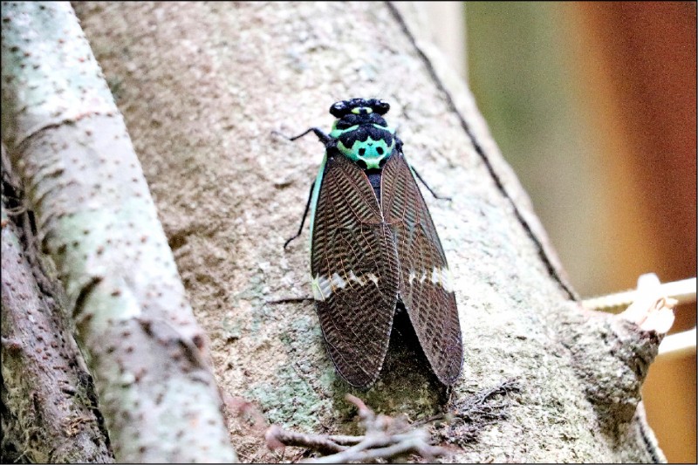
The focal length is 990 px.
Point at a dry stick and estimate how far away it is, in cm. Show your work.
Pixel: (366, 445)
Endpoints: (268, 440), (442, 448)
Size in the image = √((442 − 268)² + (448 − 440)²) = 174 px
Actual size ≈ 3.9 cm
Distance from the camera = focal length × actual size / size in the image = 990 × 3.9 / 174 = 22.2 cm
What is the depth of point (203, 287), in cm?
30.9
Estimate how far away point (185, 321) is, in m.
0.215
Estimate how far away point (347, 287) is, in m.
0.276
